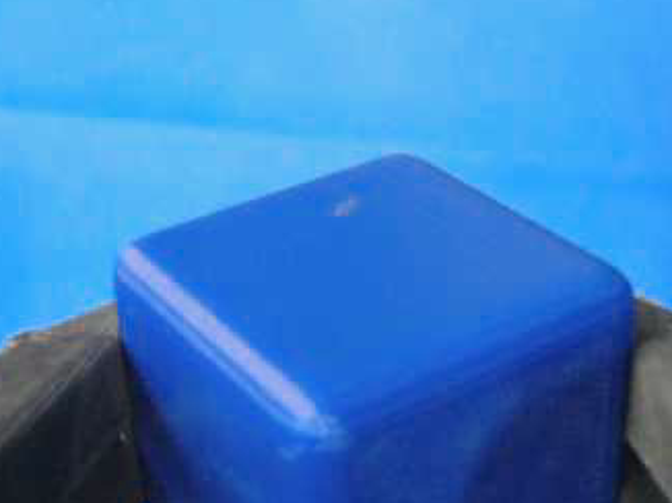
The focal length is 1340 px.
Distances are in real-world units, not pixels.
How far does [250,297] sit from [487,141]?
0.467 metres

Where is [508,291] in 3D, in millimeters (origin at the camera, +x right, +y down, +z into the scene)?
(16, 4, 124)

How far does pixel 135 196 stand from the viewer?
53.8 cm

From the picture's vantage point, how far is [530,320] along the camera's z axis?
12.0cm

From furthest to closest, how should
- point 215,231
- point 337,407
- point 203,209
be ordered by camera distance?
point 203,209 > point 215,231 > point 337,407

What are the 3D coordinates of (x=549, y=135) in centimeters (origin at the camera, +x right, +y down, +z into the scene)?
(9.4, -5.1, 58.8)

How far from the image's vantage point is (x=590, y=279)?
0.412ft

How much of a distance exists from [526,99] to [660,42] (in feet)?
0.267

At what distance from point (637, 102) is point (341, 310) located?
0.509 meters

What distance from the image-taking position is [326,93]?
0.585m

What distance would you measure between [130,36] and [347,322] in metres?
0.487

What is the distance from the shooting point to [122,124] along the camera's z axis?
0.558m

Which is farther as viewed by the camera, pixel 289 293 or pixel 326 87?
pixel 326 87

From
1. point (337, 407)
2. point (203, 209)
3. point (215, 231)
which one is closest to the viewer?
point (337, 407)

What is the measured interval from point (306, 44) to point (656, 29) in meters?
0.170

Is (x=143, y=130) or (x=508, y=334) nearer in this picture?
(x=508, y=334)

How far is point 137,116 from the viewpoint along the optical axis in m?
0.562

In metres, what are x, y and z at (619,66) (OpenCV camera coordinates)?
(0.131, -0.085, 0.618)

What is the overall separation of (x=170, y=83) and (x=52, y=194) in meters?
0.077

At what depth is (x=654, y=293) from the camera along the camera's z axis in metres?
0.547

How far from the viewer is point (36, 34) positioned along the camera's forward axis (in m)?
0.580

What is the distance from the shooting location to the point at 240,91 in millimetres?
579
